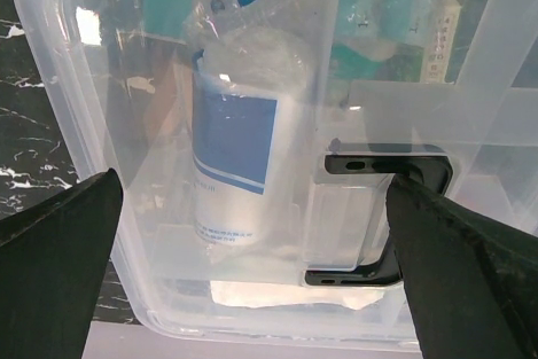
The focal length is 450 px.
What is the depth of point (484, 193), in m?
0.153
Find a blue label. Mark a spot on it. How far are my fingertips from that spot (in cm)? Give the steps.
Where the fingertips would meet: pixel (251, 179), depth ≈ 14.9 cm
Blue label: pixel (233, 125), depth ≈ 12.9 cm
Ahead = object depth − fingertip depth = 12.9 − 14.9 = -2.0 cm
Right of the fingertips ≈ -0.5 cm
Down from the fingertips ≈ -1.8 cm
Total distance = √(ahead² + right² + down²) = √((-2.0)² + (-0.5)² + (-1.8)²) = 2.7 cm
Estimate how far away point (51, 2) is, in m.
0.107
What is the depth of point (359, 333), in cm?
23.2
